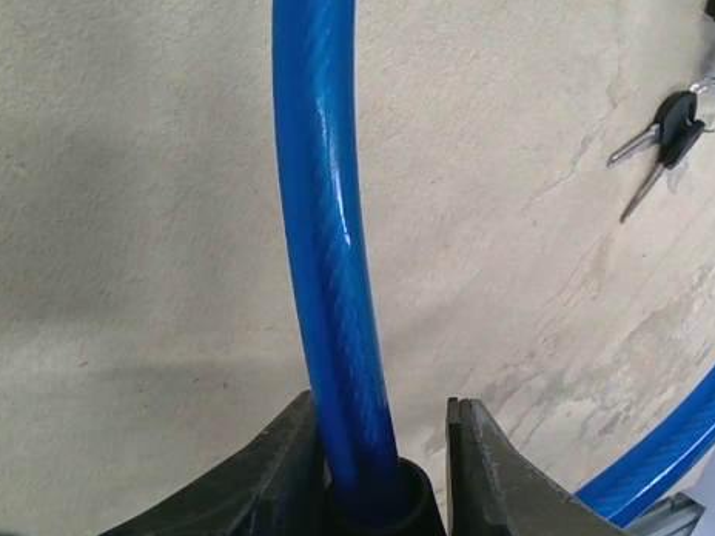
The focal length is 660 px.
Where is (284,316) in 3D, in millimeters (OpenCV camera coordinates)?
(-20, 14, 189)

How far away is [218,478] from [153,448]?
95 millimetres

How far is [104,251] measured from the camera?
150 mm

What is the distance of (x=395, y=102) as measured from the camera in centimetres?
18.1

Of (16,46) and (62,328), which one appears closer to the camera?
(16,46)

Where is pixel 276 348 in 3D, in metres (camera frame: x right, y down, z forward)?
(-0.023, 0.023, 0.193)

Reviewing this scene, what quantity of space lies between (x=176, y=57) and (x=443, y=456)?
0.196m

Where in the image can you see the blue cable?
(321, 204)

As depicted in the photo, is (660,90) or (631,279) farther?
(631,279)

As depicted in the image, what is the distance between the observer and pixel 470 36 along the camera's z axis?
0.617 ft

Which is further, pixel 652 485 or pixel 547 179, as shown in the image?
pixel 547 179

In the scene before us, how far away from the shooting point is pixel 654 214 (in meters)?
0.305

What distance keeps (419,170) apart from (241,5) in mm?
72

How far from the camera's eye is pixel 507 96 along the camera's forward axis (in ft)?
0.683

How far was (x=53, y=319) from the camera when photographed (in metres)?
0.150

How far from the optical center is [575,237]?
0.269 metres

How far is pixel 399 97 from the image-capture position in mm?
182

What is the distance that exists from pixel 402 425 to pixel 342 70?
0.177 meters

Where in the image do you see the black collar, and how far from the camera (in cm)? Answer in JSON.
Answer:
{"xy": [386, 532], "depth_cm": 10.4}
